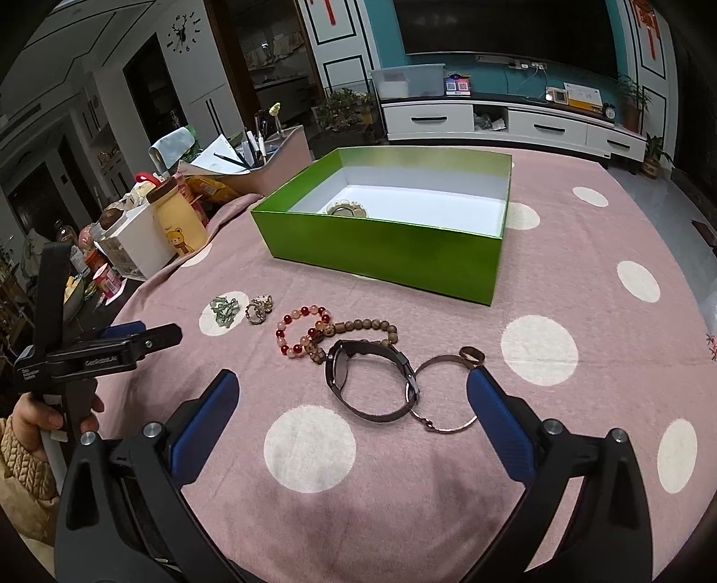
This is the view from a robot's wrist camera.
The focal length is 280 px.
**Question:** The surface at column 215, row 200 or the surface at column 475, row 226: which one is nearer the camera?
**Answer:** surface at column 475, row 226

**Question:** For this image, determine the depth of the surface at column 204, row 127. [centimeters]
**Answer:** 230.8

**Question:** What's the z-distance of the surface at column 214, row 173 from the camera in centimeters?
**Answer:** 45.4

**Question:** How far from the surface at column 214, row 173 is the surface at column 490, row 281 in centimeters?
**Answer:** 50.8

